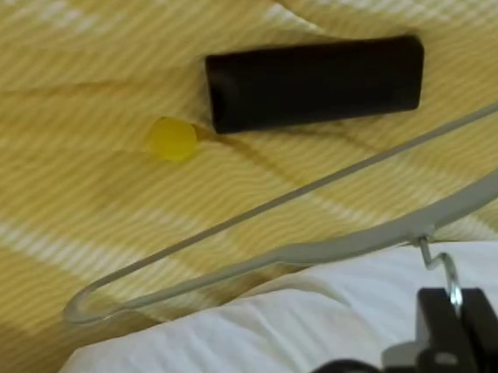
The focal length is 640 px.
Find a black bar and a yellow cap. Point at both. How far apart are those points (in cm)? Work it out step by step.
Black bar: pixel (314, 84), depth ≈ 45.5 cm
Yellow cap: pixel (172, 138), depth ≈ 46.1 cm
Offset across the image ≈ 10.9 cm
Depth offset = 46.1 - 45.5 = 0.6 cm
Total distance = sqrt(offset across the image^2 + depth offset^2) = sqrt(10.9^2 + 0.6^2) = 10.9 cm
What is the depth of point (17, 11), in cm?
37.0
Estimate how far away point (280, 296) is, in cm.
50.1
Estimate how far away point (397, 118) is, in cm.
51.7
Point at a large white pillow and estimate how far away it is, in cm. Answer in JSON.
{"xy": [170, 363], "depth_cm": 45.4}
